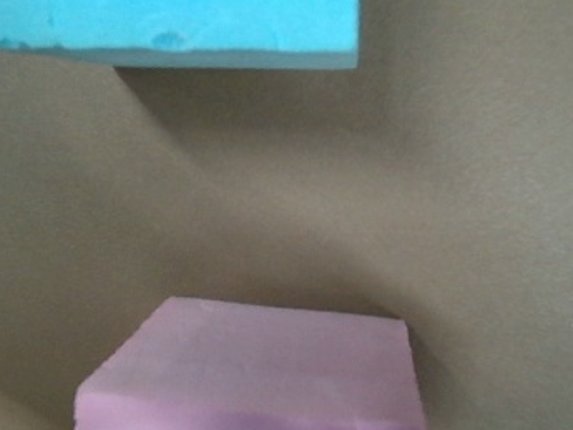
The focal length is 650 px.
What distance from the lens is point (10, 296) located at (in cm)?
17.6

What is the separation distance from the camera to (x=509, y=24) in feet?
0.500

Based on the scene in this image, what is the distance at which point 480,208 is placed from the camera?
160 mm

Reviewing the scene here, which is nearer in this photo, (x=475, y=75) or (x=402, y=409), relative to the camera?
(x=402, y=409)

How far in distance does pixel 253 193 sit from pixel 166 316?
37 millimetres

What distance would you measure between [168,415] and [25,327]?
0.084 metres

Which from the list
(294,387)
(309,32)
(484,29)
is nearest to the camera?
(309,32)

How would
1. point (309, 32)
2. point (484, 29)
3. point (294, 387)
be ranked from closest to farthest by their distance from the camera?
point (309, 32), point (294, 387), point (484, 29)

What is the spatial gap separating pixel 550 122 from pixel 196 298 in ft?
0.329

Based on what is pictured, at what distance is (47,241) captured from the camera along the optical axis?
0.173 m

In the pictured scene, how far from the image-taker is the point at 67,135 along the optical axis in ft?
0.549

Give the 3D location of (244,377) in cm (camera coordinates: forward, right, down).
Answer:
(12.4, -0.8, 3.2)

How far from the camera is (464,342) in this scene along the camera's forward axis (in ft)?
0.547

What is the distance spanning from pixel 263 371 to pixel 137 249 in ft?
0.196

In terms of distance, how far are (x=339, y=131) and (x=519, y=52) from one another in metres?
0.047

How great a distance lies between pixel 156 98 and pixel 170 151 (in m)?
0.013

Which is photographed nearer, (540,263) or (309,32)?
(309,32)

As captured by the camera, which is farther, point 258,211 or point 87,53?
point 258,211

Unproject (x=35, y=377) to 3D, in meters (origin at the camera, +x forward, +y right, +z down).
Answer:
(0.180, -0.070, 0.045)

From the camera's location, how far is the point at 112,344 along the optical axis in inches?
6.93

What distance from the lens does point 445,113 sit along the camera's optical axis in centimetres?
15.7

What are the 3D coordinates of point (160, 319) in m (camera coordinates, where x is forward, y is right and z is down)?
(0.154, -0.030, 0.025)

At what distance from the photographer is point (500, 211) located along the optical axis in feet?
0.525
